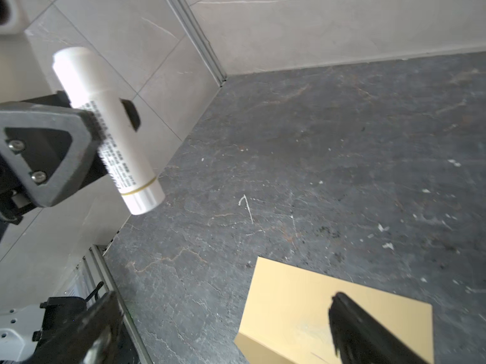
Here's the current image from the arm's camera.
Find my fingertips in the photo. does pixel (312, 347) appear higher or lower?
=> In the photo, pixel (312, 347) appears lower than the fingertips.
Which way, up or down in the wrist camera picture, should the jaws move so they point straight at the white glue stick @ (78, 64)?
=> Shift up, then it points at the white glue stick.
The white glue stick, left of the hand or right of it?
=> Left, as far as I can tell.
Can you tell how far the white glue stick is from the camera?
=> 110 millimeters or so.
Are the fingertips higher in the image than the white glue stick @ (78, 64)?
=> No.
